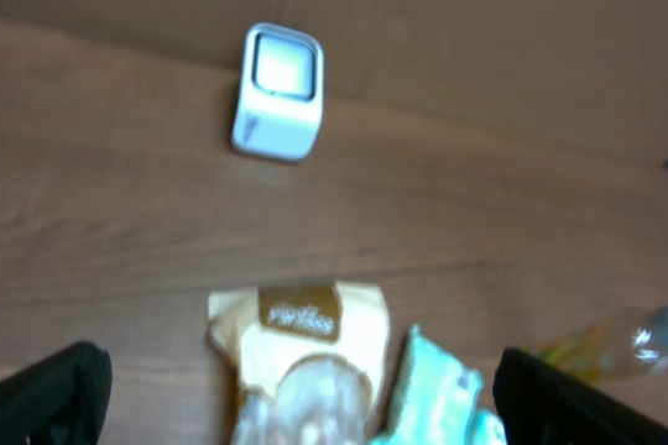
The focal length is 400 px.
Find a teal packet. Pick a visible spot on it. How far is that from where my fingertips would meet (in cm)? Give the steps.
Where the fingertips would meet: at (295, 365), depth ≈ 9.5 cm
Teal packet: at (437, 389), depth ≈ 34.4 cm
Ahead = object depth - fingertip depth = 34.4 - 9.5 = 24.9 cm
Right of the fingertips ≈ 11.9 cm
Down from the fingertips ≈ 11.0 cm
Distance = √(ahead² + right² + down²) = √(24.9² + 11.9² + 11.0²) = 29.7 cm
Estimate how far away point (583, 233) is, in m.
0.586
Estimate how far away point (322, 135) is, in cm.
51.5
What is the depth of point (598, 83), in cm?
60.3
